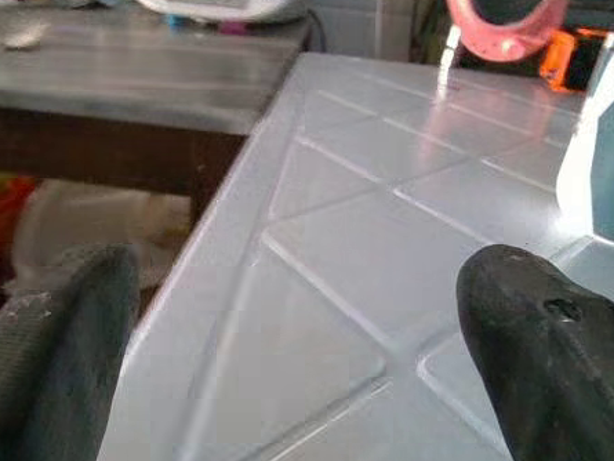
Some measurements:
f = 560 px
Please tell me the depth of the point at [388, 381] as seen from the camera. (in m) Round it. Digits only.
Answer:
0.19
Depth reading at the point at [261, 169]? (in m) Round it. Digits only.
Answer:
0.35
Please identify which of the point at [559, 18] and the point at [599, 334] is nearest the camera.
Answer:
point at [599, 334]
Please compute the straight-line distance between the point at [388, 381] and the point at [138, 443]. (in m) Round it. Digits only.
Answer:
0.08
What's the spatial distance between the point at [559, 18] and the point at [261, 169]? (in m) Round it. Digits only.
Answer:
0.49
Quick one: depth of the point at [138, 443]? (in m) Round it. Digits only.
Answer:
0.15
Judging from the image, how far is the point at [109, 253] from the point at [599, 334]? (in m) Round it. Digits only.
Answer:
0.07
